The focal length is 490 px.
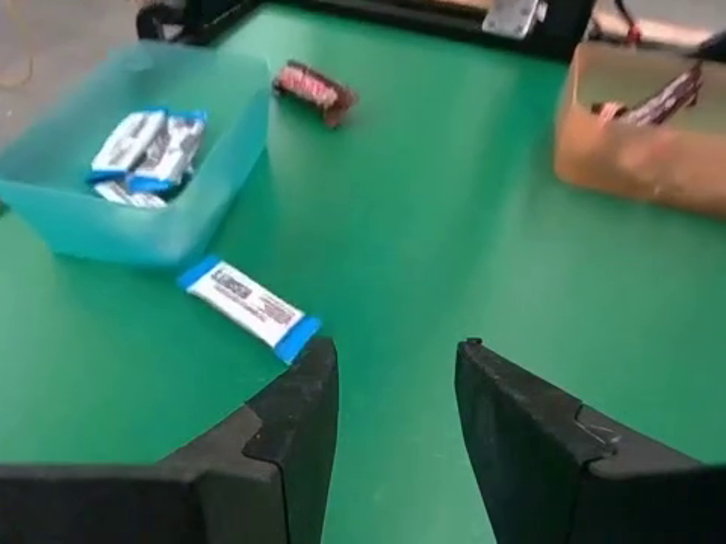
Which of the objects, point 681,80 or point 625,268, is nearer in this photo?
point 625,268

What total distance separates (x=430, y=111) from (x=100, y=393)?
36.5 centimetres

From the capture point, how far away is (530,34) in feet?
1.81

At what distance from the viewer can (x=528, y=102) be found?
0.49 metres

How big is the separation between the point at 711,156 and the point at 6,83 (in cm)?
258.6

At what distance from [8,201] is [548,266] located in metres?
0.35

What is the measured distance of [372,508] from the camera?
0.764 feet

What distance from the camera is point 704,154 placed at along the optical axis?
1.157 feet

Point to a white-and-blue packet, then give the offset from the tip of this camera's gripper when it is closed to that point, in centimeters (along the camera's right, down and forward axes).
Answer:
[248, 302], offset (-7.8, -0.1, 18.7)

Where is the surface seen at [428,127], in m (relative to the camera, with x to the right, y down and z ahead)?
(0.060, -0.132, 0.448)

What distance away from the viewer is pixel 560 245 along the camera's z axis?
1.173ft

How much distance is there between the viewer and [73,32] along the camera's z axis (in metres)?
2.40

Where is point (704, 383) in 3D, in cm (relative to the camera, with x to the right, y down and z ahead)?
(20.0, 6.5, 28.8)

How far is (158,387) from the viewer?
26.7 cm

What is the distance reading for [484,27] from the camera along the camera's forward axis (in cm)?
55.8

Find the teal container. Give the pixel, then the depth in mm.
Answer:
(132, 151), 370 mm

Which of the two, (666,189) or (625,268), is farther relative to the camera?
(666,189)

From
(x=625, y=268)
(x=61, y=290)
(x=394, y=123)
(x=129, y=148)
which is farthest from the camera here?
(x=394, y=123)

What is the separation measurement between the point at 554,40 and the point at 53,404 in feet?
1.90
